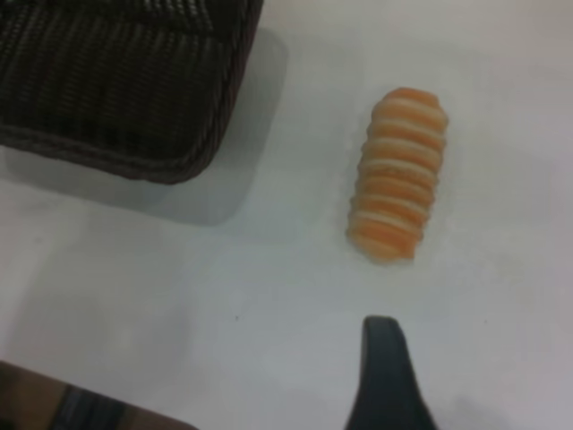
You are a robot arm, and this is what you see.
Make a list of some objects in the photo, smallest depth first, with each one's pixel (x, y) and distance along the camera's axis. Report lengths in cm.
orange striped bread: [400, 164], 41.8 cm
dark brown wicker basket: [147, 90], 50.0 cm

